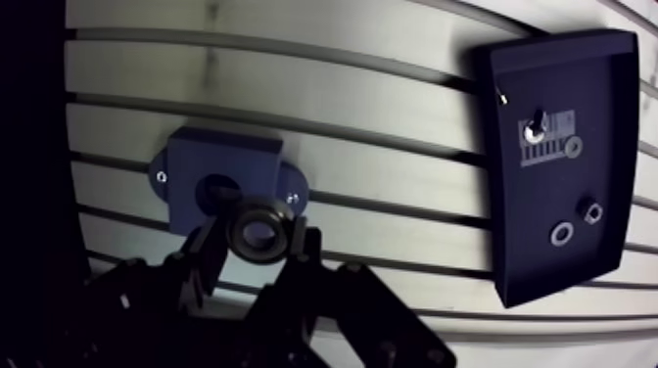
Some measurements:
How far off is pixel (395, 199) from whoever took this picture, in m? Its depth is about 0.269 meters.
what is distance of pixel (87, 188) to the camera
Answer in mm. 271 millimeters, roughly.
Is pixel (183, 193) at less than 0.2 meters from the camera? No.
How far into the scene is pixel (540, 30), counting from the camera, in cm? About 21.3 centimeters.
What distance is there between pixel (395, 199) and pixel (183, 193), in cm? approx 14.9 centimeters
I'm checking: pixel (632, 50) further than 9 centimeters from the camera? Yes.
